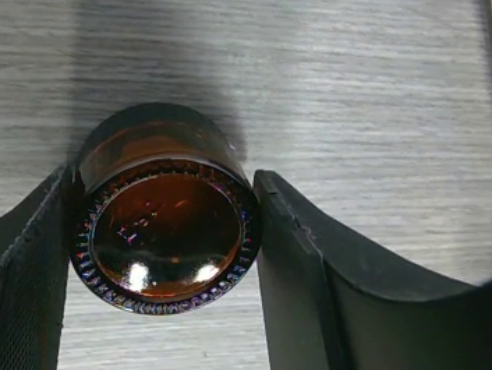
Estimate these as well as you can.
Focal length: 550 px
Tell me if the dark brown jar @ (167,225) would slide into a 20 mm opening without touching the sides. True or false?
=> false
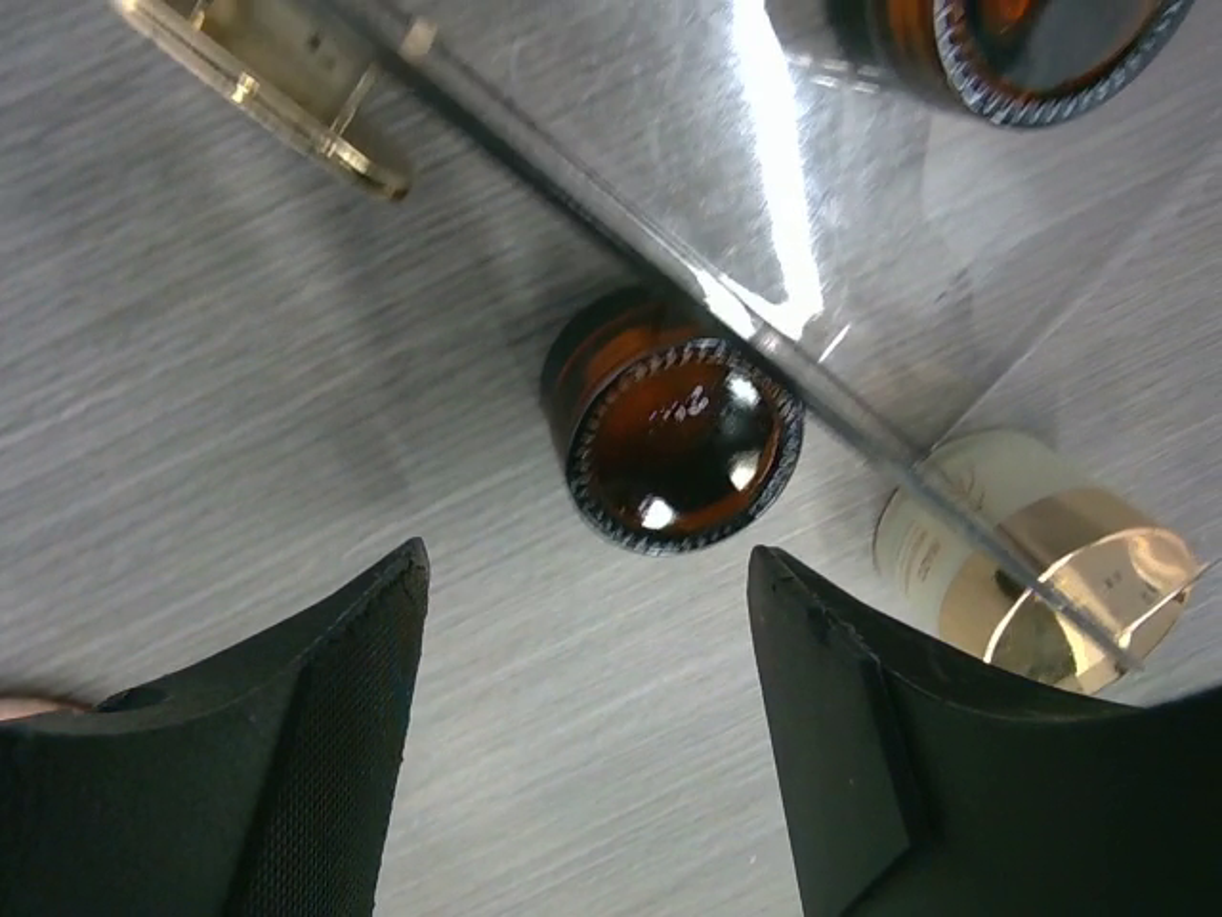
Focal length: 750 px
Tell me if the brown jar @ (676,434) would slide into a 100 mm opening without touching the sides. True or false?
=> true
